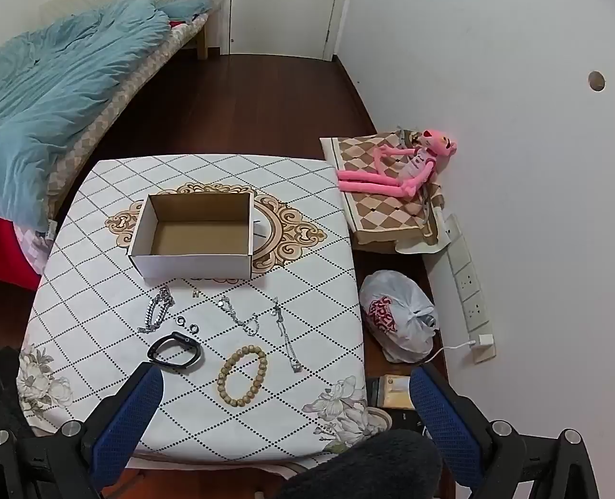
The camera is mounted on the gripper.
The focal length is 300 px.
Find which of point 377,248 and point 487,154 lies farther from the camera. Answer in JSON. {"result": "point 377,248"}
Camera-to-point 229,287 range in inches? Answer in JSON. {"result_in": 17.1}
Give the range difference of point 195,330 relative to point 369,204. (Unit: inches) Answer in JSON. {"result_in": -20.5}
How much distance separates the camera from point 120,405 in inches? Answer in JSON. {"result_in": 2.7}
